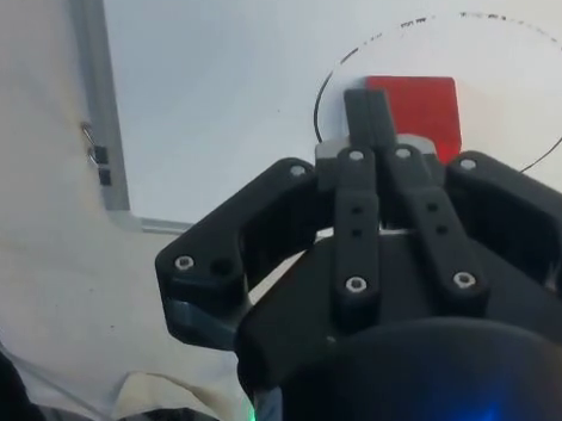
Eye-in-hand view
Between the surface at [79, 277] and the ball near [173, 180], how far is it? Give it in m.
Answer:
I don't see the ball anywhere in the frame.
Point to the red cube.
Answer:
[420, 111]
